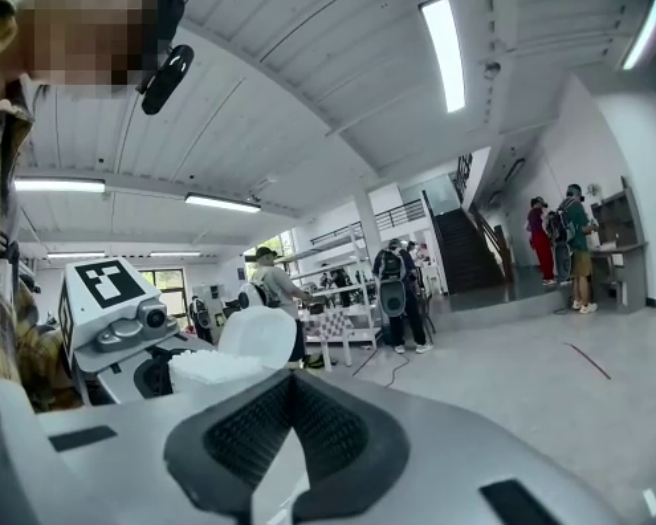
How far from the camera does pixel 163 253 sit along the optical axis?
375.5 cm

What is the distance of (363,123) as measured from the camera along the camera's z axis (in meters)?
2.193

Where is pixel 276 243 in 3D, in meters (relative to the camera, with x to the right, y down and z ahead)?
(-1.558, -0.591, 5.933)

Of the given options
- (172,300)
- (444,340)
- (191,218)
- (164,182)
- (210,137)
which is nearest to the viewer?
(210,137)

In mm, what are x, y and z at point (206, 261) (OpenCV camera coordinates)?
(-3289, -38, 4824)

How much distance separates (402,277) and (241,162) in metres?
2.484

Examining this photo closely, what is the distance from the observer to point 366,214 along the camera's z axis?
349.5cm

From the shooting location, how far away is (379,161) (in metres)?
3.089

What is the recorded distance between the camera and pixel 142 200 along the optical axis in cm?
213.0

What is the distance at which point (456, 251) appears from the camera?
5077 mm

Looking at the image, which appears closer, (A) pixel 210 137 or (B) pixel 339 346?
(A) pixel 210 137

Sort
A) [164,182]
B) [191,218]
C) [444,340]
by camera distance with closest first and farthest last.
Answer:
[164,182]
[444,340]
[191,218]

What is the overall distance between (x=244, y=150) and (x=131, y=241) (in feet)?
9.848

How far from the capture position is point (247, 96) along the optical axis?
1.418 m

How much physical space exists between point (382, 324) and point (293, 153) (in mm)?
2917

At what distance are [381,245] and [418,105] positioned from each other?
212.4 cm

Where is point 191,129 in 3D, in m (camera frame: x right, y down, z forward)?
(-1.305, -1.361, 1.515)

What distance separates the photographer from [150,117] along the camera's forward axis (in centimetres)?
115.9

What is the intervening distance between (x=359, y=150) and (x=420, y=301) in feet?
7.273

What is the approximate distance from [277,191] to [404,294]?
2.576 meters

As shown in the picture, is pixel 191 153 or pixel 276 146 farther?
pixel 276 146

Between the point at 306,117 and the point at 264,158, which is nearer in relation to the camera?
the point at 306,117

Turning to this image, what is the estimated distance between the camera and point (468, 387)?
139.0cm
